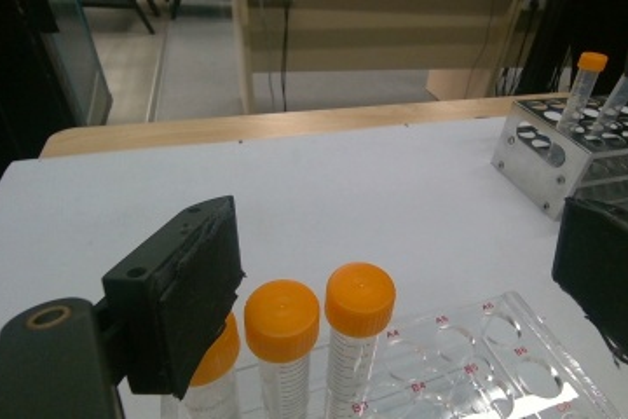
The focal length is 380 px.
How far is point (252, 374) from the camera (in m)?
0.212
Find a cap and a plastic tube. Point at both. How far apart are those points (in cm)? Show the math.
Cap: at (361, 292), depth ~ 11.1 cm
Plastic tube: at (281, 308), depth ~ 10.3 cm
Difference across the image ~ 2.2 cm
Depth difference = 11.1 - 10.3 = 0.8 cm
Distance = sqrt(difference across the image**2 + depth difference**2) = sqrt(2.2**2 + 0.8**2) = 2.3 cm
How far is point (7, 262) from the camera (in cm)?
25.4
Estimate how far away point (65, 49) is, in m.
1.241
